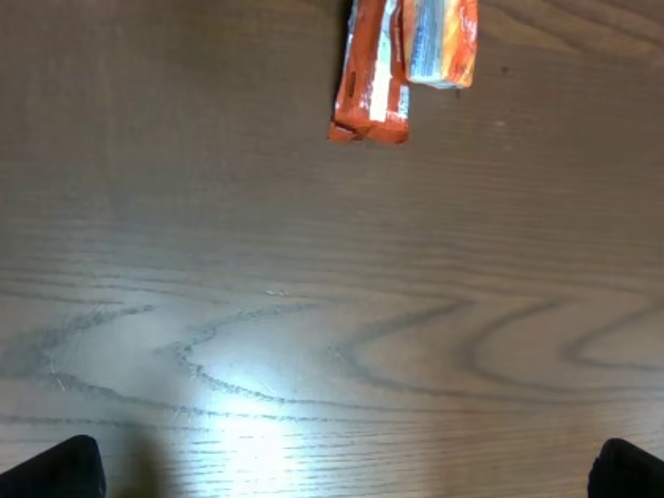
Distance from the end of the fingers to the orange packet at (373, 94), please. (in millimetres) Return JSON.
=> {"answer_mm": 259}
